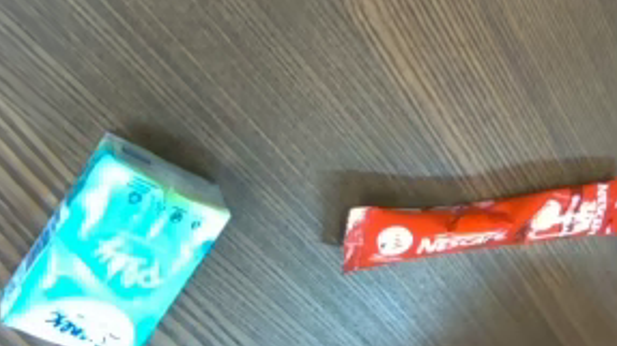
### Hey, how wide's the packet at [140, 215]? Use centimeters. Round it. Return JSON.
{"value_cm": 5}

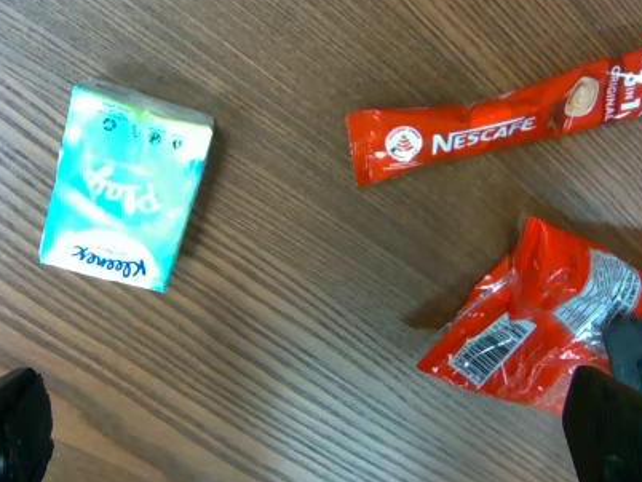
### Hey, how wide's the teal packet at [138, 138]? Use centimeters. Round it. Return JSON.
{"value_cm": 5}

